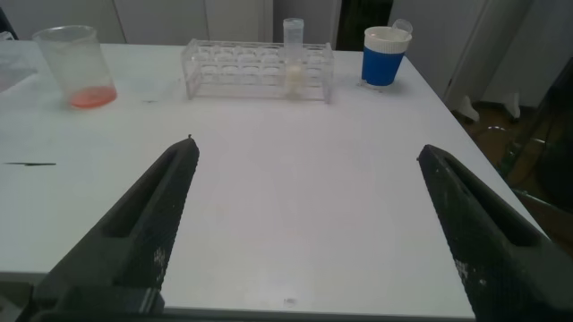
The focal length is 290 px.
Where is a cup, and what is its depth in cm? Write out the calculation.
Location: (68, 43)
Edge pixels: (61, 26), (88, 107)
Apparent size = √((88 - 61)² + (107 - 26)²) = 85 px
True size ≈ 12.2 cm
Depth = focal length × true size / apparent size = 290 × 12.2 / 85 = 41.6 cm
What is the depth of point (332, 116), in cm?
45.3
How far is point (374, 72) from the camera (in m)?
0.511
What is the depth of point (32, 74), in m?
0.538
